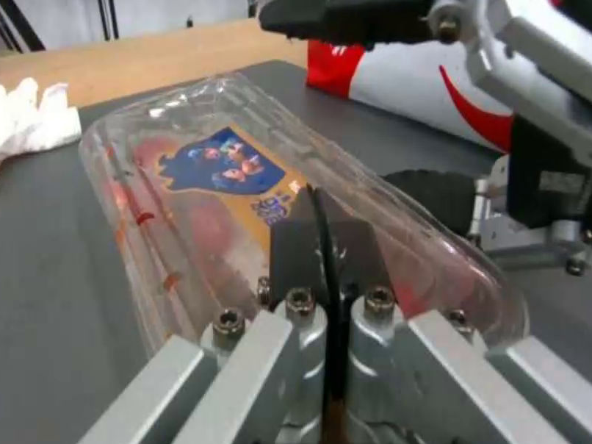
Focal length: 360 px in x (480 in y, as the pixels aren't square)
Looking through the camera, the surface at (497, 216) is about 14.7 centimeters away.
The camera sees the tissue at (4, 126) at a depth of 23.3 centimeters.
Of the surface at (380, 140) and the surface at (570, 263), the one nearer the lens is the surface at (570, 263).
Along the camera's viewing axis, the surface at (19, 190) is 21.5 centimeters out.
The surface at (542, 289) has a depth from the camera of 16.9 centimeters.
In this image, the depth of the surface at (53, 204) is roughly 20.5 centimeters.
The depth of the surface at (212, 11) is 295.1 centimeters.
